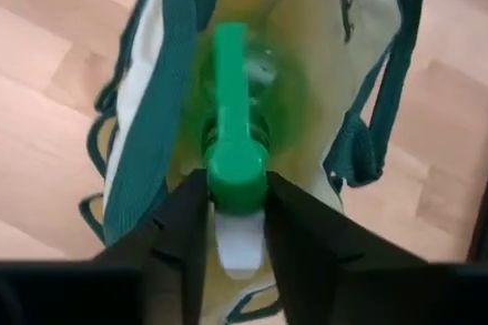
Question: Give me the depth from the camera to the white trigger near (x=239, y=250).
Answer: I'd say 99 millimeters.

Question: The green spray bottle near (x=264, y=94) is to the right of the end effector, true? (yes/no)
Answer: Yes

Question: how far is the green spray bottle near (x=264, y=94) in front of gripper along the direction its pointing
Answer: Roughly 40 millimeters ahead of the tips.

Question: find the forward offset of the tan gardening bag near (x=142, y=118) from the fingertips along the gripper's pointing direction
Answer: About 17 millimeters.

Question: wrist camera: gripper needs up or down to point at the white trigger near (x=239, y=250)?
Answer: Down, in the image.

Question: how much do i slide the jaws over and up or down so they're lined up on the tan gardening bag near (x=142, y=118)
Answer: The offset is 31 millimeters to the left and 16 millimeters up.

